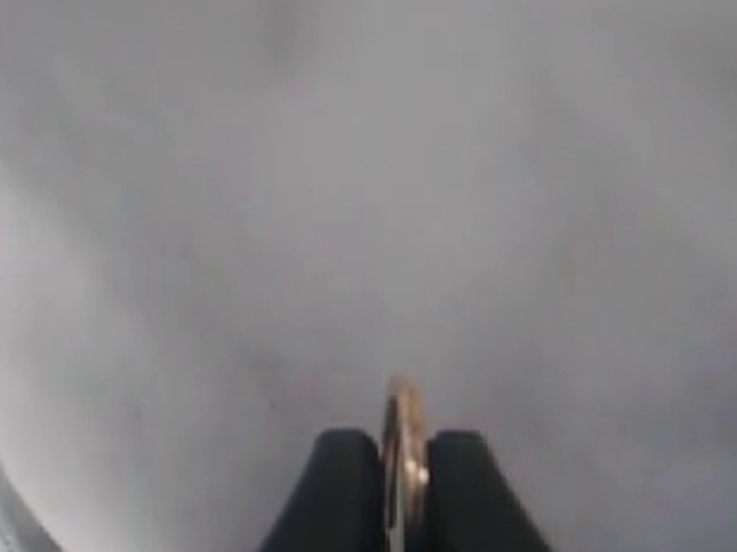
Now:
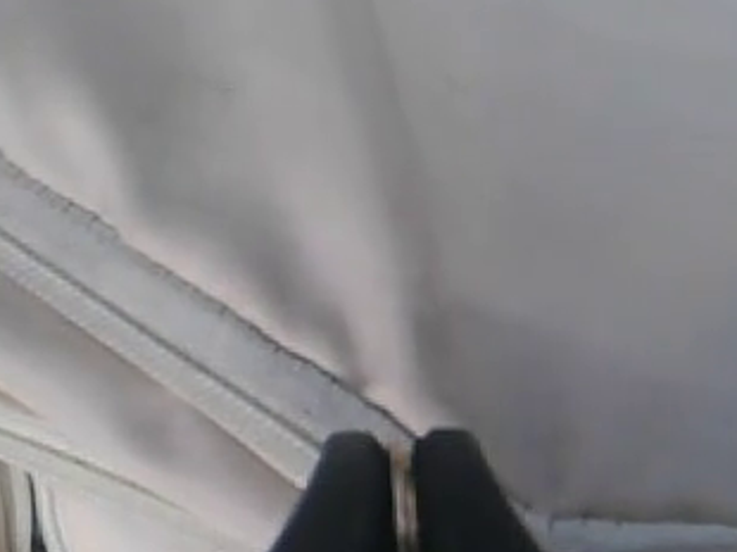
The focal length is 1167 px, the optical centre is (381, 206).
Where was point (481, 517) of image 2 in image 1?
on the gripper
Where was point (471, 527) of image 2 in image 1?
on the gripper
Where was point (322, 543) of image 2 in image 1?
on the gripper
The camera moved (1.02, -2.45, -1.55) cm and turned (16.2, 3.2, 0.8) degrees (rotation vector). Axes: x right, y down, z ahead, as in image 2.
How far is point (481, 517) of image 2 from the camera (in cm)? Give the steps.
In image 1: it moves with the camera, so can't triangulate
Estimated depth ≈ 9.6 cm
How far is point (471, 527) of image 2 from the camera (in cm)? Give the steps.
In image 1: it moves with the camera, so can't triangulate
Estimated depth ≈ 9.4 cm
